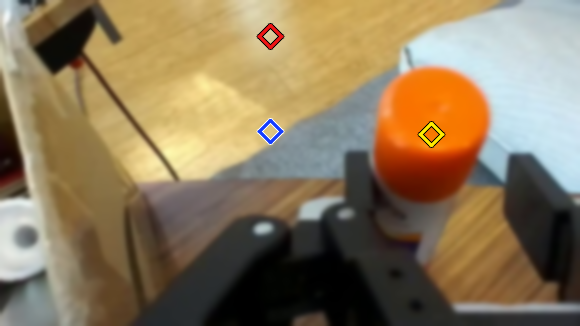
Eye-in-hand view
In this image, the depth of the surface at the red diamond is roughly 165.9 cm.
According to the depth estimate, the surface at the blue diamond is 147.3 cm from the camera.
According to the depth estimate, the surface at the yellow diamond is 12.6 cm from the camera.
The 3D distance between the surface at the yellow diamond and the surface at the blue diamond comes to 135.2 cm.
